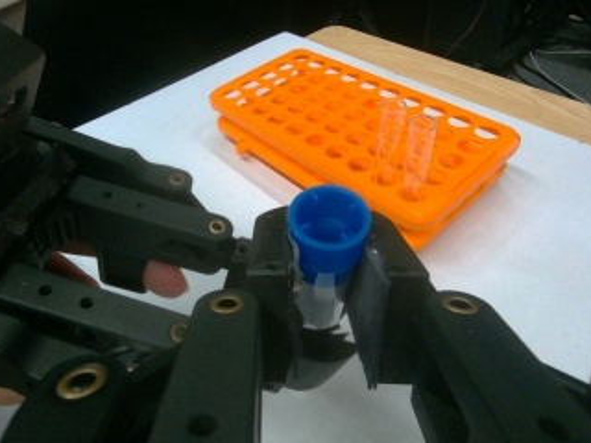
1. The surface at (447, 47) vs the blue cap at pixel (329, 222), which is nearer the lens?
The blue cap at pixel (329, 222).
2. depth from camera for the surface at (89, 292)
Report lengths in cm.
9.9 cm.
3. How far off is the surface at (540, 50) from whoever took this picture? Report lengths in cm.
171.8 cm.
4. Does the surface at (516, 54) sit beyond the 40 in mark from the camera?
Yes.
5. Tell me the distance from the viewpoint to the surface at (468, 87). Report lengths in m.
0.464 m.
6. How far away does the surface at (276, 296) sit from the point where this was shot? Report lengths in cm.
7.8 cm.
